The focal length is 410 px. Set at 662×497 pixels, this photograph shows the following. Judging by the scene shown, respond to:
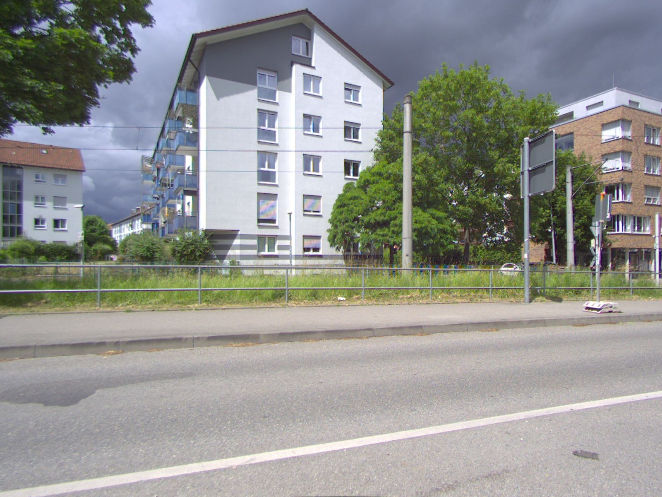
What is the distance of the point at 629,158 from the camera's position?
36.9m

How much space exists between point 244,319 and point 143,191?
54.1m

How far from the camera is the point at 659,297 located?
13080mm

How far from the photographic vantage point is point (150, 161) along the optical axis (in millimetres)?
49279

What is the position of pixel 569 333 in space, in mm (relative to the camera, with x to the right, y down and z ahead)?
(4497, 1541, 7546)

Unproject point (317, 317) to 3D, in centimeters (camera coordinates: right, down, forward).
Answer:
(-26, 128, 792)

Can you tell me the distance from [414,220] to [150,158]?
38097 millimetres

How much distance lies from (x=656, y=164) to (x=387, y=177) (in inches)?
1214

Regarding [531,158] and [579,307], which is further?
[531,158]

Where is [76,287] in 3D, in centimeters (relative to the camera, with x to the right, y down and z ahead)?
(-527, 77, 861)

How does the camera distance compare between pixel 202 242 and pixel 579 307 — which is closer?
pixel 579 307

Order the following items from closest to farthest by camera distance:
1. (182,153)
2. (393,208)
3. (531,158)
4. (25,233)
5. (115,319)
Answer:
(115,319) < (531,158) < (393,208) < (182,153) < (25,233)

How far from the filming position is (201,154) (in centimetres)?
2643

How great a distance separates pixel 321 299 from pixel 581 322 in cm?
590

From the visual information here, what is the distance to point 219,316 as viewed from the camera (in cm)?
774

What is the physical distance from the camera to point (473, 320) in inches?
312

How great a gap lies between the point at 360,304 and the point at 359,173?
61.6ft

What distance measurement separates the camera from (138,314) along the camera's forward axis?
7.86m

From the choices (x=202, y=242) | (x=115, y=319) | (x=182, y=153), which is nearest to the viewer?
(x=115, y=319)

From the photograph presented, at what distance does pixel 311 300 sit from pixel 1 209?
59032 millimetres

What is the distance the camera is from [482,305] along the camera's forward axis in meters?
9.81

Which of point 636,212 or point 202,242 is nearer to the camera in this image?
point 202,242

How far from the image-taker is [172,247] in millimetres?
25863
